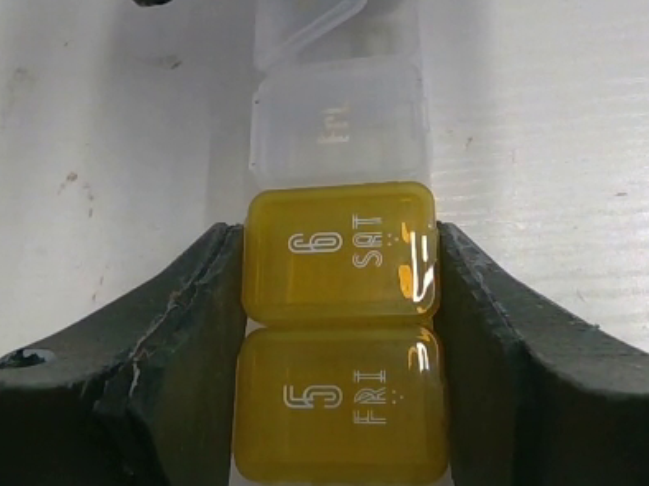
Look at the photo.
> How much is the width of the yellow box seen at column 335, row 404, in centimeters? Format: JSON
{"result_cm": 2.7}
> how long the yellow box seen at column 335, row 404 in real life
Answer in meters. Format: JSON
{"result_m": 0.040}
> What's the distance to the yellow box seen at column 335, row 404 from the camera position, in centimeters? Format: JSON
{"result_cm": 12.0}
